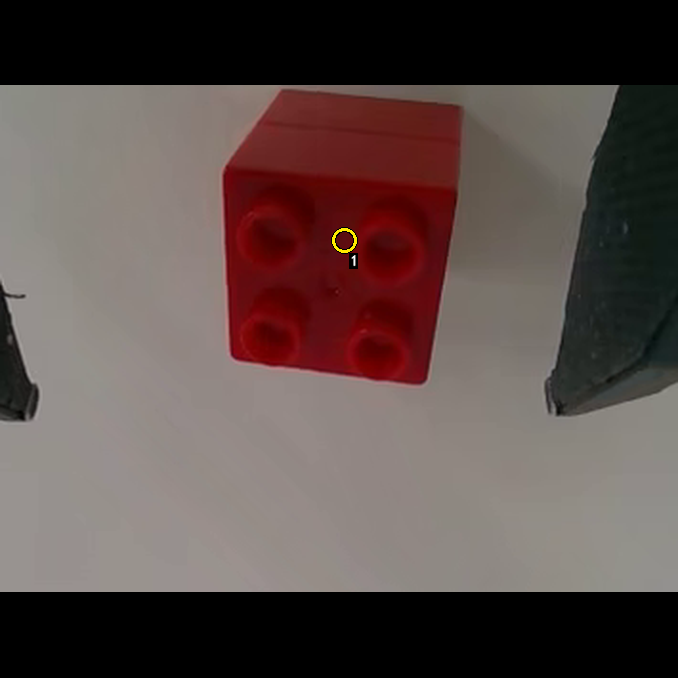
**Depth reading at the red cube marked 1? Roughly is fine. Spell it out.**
eleven centimetres

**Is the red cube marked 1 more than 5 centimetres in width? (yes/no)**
no

